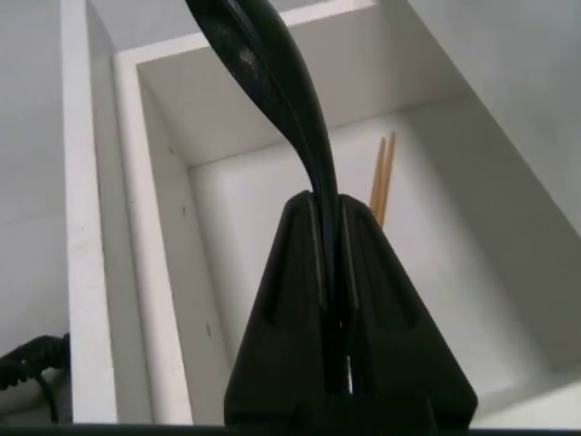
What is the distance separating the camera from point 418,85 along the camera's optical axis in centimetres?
38.3

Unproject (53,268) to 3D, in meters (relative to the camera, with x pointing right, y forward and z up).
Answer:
(-0.471, 0.786, -0.100)

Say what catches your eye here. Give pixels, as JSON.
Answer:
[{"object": "spoon", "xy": [260, 74]}]

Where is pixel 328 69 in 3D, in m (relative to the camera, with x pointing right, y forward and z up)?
(0.033, 0.341, 0.129)

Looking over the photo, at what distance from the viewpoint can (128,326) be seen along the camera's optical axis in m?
0.197

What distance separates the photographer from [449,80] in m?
0.391

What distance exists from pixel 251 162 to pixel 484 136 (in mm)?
230

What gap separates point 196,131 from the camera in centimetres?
36.2

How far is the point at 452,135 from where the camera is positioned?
38.3 cm

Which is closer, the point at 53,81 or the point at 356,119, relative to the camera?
the point at 356,119

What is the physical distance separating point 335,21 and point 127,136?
18.0 centimetres

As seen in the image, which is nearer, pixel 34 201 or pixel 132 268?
pixel 132 268

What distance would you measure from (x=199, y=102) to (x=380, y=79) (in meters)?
0.167

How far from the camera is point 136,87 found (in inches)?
11.62

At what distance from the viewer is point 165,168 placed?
0.304 meters

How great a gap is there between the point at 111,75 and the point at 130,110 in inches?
1.44

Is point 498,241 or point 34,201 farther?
point 34,201

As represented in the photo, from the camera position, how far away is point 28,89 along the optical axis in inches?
40.05
